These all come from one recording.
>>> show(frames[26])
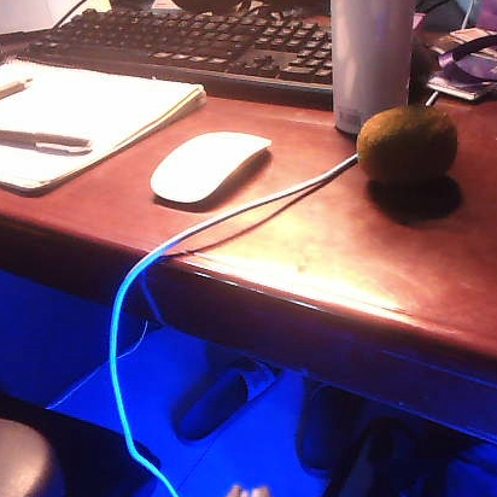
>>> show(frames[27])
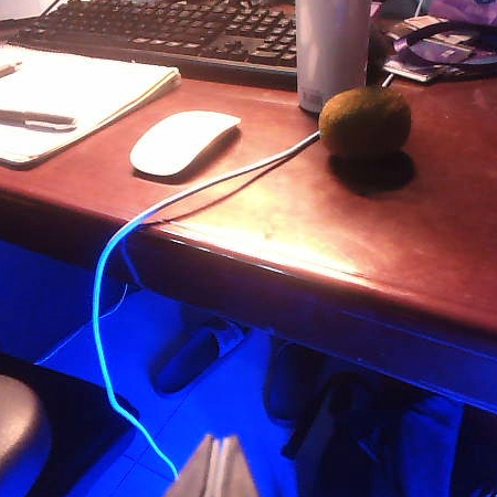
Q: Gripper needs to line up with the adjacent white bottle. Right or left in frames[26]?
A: right
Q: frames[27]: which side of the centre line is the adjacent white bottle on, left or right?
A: right
